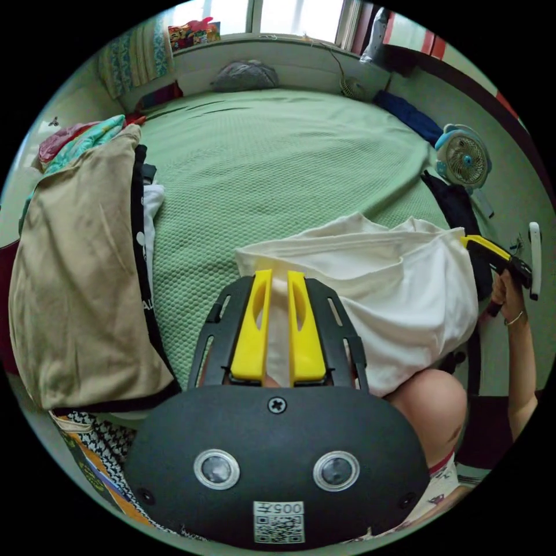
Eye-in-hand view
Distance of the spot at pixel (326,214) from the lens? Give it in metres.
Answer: 0.277 m.
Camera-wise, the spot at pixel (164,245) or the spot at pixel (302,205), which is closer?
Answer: The spot at pixel (164,245).
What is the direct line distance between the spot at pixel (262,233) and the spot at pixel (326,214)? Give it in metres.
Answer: 0.125 m.
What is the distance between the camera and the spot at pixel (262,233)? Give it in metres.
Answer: 0.252 m.
